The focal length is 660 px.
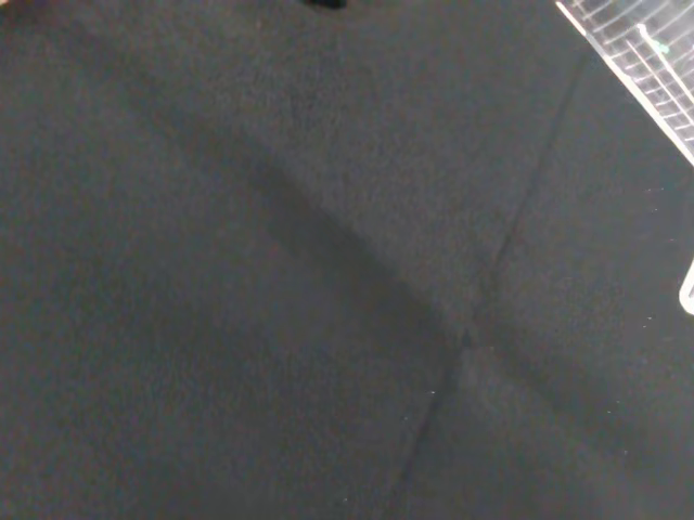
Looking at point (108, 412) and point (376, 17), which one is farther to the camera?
point (376, 17)

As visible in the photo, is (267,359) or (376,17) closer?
(267,359)

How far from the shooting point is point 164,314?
8.97 inches

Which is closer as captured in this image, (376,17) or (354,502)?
(354,502)

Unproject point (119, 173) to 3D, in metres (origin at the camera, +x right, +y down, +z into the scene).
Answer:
(-0.079, -0.030, 0.229)

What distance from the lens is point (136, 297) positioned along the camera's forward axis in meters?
0.224

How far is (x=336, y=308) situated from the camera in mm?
268

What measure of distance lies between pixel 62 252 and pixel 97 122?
0.048 metres

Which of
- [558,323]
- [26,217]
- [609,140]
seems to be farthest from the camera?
[609,140]

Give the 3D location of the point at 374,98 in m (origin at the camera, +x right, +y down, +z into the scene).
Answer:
(0.011, -0.075, 0.303)

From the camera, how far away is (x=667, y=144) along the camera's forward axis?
0.441m

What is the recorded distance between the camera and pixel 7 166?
0.210m

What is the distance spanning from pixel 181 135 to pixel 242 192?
0.030 m

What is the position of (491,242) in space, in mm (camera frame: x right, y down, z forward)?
(70, -9, 328)

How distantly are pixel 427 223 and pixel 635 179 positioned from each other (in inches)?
7.02

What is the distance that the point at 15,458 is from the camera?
19.5 centimetres

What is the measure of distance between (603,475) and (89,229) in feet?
0.896

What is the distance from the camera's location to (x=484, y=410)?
0.992 ft

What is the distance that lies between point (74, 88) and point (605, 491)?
0.998 ft

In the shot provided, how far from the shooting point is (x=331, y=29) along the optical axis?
296 mm

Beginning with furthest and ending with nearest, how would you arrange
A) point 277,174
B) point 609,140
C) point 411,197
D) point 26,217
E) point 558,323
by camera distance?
point 609,140
point 558,323
point 411,197
point 277,174
point 26,217

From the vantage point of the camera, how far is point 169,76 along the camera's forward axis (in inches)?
9.75

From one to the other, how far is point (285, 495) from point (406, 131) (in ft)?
0.555
